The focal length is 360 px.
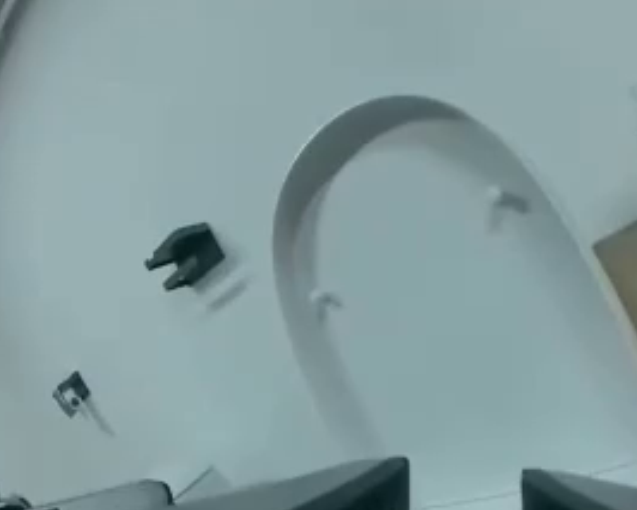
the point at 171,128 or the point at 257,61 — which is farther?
the point at 171,128

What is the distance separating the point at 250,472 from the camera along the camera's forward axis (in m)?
1.102

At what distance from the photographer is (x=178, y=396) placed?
1174 mm

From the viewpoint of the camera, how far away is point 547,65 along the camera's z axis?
1.599 ft

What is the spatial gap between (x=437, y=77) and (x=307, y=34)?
284 millimetres

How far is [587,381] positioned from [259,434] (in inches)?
37.47

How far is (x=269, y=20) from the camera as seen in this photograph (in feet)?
2.435

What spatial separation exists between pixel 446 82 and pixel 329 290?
1.371 feet

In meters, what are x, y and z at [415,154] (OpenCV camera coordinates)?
(0.098, -0.110, 0.376)

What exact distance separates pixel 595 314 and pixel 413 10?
24.00 inches

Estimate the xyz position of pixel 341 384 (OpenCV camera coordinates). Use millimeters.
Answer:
(23, 166, 461)

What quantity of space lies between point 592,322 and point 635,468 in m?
0.172

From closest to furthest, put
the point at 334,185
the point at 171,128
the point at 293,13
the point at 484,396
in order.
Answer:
the point at 484,396
the point at 334,185
the point at 293,13
the point at 171,128

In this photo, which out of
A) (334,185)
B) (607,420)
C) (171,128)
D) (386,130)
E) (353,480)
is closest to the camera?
(353,480)

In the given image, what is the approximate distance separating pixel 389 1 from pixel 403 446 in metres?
0.742

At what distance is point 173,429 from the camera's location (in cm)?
125.6

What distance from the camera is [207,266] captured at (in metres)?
0.932

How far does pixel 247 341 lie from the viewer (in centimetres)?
94.4

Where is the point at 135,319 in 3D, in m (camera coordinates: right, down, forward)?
(-0.588, 0.190, 1.187)

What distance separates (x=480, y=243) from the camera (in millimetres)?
336

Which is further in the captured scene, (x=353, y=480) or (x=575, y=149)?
(x=575, y=149)

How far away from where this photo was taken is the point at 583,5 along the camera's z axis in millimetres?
435

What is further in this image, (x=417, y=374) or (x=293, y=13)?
(x=293, y=13)
